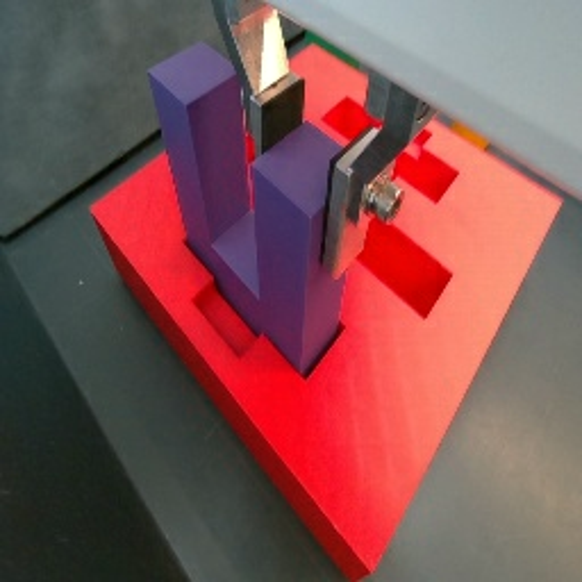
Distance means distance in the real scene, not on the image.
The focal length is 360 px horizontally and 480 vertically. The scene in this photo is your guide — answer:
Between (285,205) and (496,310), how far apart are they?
14.8 centimetres

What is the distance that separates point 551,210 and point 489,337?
10.2cm

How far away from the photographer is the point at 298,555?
194 millimetres

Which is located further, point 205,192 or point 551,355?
point 551,355

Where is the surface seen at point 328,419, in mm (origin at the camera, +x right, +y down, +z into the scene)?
(22, 46, 174)

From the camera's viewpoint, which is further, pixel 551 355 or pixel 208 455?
pixel 551 355

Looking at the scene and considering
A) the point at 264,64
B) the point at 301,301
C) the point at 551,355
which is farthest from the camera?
the point at 551,355

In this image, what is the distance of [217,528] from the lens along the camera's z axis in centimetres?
19.9

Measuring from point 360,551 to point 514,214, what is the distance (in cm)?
19.4

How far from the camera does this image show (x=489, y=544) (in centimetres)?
19.7

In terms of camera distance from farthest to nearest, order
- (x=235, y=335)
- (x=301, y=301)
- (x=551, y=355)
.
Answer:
(x=551, y=355) → (x=235, y=335) → (x=301, y=301)

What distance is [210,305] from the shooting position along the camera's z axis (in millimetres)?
213

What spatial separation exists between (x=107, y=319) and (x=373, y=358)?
0.627 ft

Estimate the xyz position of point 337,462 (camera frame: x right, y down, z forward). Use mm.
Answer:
(25, 59, 165)

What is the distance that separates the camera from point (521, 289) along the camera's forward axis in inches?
10.88

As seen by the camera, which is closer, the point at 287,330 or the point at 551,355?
the point at 287,330

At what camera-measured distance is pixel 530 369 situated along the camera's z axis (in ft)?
0.807

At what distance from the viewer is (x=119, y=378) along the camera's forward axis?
0.240 m

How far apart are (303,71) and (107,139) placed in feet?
0.608

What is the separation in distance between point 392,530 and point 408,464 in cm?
2.4

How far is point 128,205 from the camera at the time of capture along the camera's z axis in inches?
9.32

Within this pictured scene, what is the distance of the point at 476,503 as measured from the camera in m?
0.207

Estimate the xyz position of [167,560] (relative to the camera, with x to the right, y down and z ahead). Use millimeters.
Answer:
(-62, 105, 186)
